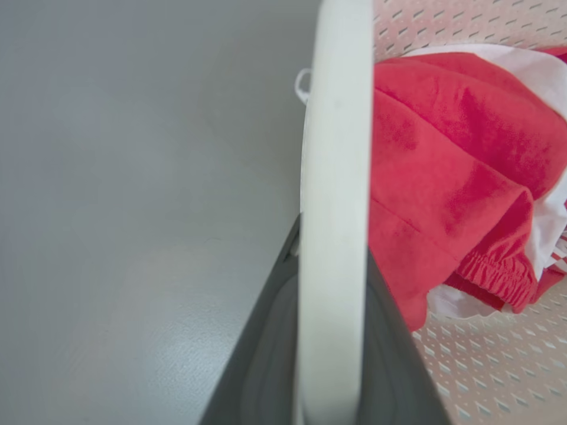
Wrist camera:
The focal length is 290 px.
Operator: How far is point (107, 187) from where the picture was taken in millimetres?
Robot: 213
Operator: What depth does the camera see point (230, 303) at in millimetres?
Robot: 221
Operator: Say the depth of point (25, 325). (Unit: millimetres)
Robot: 219
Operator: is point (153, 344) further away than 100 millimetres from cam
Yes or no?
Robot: yes
